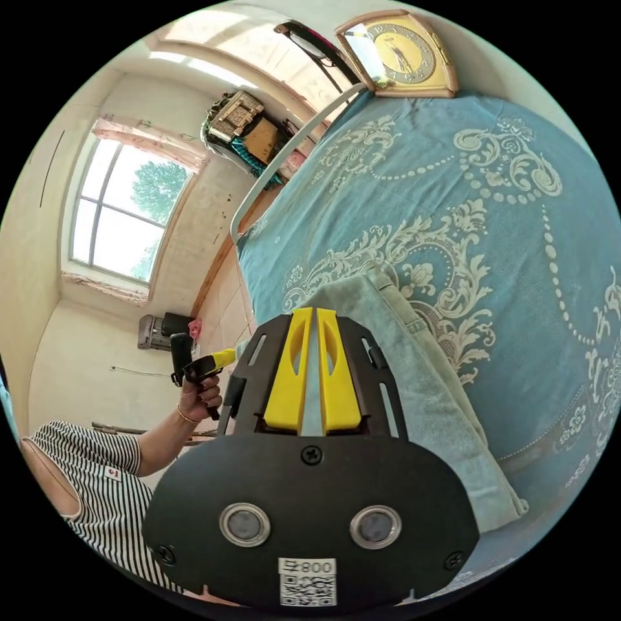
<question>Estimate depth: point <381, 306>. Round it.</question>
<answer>20 cm</answer>
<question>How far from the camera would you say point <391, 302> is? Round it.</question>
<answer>22 cm</answer>
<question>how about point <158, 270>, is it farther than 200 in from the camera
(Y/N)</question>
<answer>N</answer>
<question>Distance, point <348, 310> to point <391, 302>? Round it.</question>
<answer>6 cm</answer>
